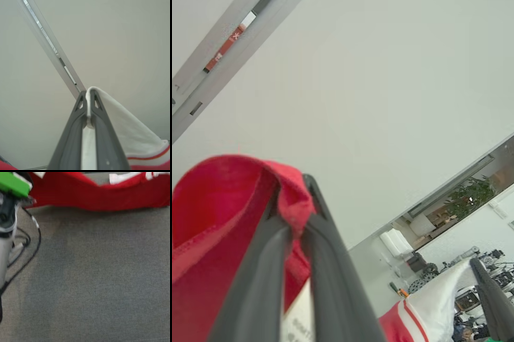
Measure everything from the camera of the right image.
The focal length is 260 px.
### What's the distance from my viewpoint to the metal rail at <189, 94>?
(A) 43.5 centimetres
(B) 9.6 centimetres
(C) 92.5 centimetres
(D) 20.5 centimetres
(A) 43.5 centimetres

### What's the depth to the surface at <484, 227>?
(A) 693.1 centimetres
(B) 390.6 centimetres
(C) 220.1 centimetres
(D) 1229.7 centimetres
(B) 390.6 centimetres

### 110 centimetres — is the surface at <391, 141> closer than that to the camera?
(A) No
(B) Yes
(B) Yes

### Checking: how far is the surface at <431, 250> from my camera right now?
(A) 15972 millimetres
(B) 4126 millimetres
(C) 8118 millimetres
(B) 4126 millimetres

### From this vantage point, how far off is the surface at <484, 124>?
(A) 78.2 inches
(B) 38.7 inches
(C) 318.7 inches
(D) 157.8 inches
(B) 38.7 inches

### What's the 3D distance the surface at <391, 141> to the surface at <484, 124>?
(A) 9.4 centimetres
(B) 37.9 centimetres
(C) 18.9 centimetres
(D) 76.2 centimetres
(B) 37.9 centimetres

